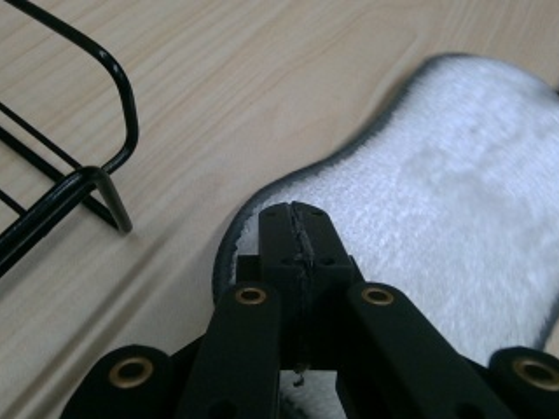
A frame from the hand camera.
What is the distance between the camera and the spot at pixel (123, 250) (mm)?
124 millimetres
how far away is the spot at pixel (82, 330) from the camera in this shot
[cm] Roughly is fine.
11 centimetres
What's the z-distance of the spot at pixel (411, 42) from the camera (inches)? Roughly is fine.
7 inches
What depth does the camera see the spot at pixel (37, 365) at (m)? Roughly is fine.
0.11 metres
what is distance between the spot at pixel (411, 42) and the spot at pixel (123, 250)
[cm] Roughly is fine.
16 centimetres
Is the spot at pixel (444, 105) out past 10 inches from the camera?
no
